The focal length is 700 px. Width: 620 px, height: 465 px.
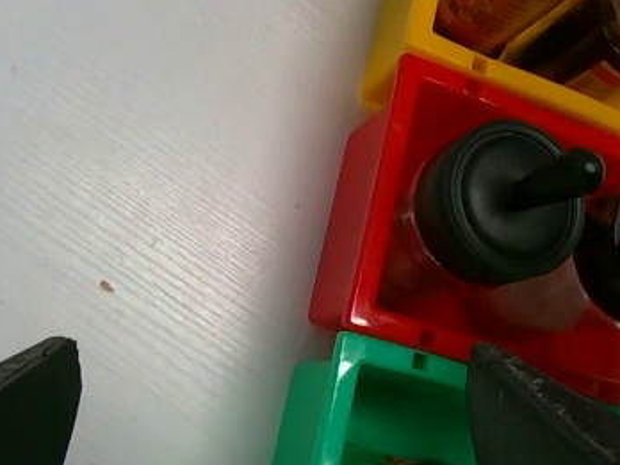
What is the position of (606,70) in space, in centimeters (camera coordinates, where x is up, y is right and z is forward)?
(7.8, 14.3, 34.5)

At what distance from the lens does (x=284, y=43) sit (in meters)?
0.366

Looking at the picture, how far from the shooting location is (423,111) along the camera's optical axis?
31.1 cm

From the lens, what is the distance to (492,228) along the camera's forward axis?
0.846 feet

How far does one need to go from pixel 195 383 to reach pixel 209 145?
0.115m

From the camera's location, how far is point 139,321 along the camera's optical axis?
0.317 metres

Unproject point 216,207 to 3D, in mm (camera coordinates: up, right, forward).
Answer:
(12, -45, 339)

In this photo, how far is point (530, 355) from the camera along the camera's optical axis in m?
0.297

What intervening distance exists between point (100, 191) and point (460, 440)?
0.218 metres

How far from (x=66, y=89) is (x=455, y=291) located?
0.198 meters

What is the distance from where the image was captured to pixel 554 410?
101 millimetres

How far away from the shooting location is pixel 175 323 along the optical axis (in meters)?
0.323

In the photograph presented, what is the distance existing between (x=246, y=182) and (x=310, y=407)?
0.117 meters

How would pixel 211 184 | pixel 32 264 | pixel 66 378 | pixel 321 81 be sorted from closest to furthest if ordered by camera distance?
pixel 66 378, pixel 32 264, pixel 211 184, pixel 321 81

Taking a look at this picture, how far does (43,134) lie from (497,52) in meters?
0.227

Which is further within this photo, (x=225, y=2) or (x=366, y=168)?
(x=225, y=2)

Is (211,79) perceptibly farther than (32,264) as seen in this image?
Yes

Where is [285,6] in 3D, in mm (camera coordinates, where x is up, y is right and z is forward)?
(117, -13, 370)

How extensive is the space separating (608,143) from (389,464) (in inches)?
7.03

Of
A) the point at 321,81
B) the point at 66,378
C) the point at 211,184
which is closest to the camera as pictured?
the point at 66,378

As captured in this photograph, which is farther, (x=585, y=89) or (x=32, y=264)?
(x=585, y=89)

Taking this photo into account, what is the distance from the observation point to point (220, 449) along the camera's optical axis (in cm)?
31.9

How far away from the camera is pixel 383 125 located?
0.966ft
